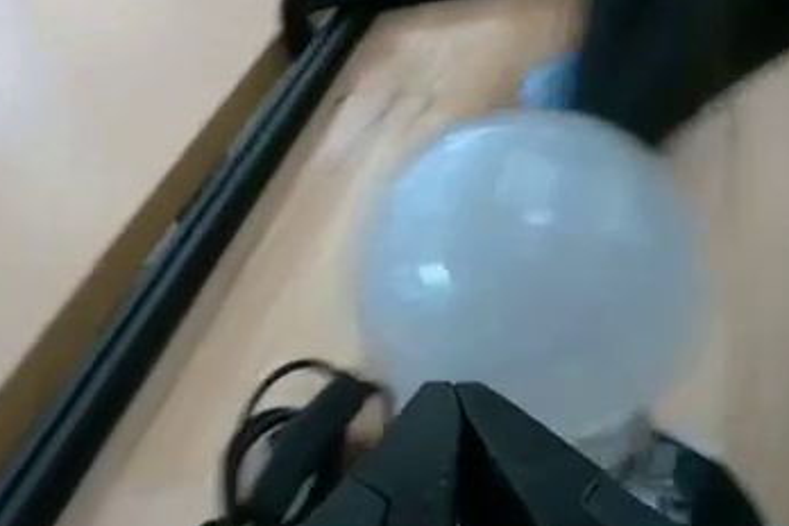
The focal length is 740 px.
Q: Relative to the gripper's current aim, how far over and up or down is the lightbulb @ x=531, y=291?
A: Right 1.4 centimeters / up 1.2 centimeters
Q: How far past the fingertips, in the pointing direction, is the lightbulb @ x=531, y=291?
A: Roughly 2.0 centimeters
